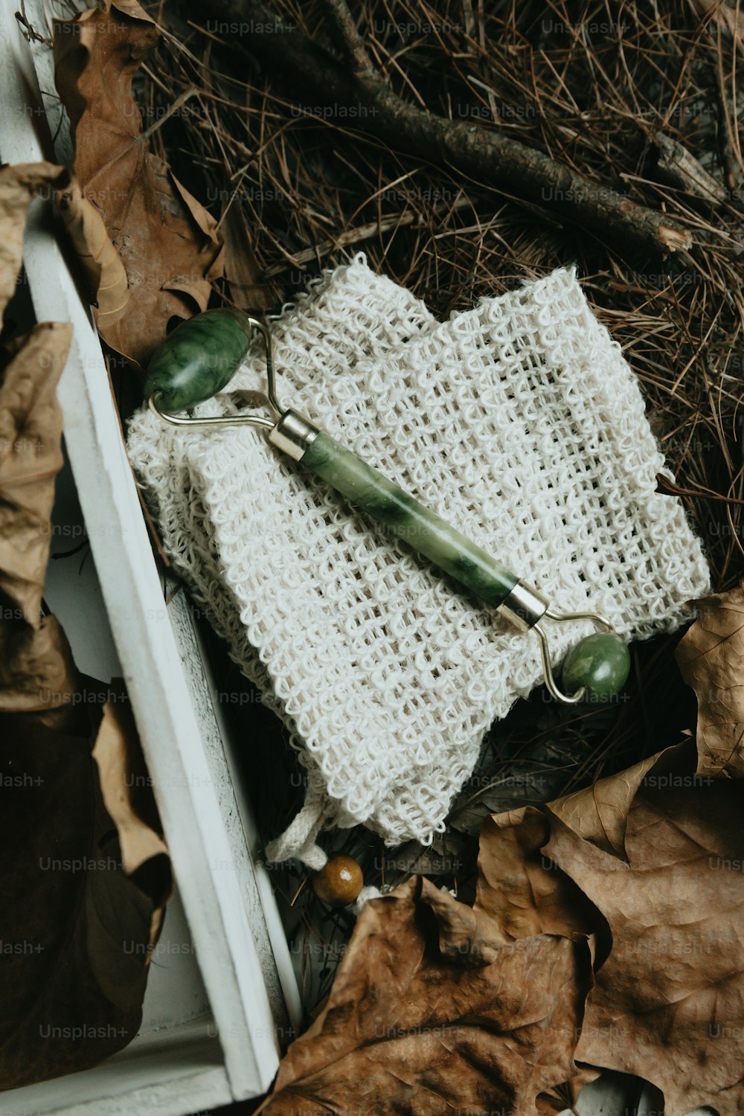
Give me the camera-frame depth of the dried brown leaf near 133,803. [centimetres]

26.4 centimetres

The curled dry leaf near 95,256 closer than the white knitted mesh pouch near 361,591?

Yes

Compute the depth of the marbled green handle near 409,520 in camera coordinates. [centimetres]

31.4 centimetres

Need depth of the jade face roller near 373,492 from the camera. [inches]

12.3 inches

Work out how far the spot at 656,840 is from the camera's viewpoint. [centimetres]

33.9 centimetres

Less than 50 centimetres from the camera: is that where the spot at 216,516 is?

Yes

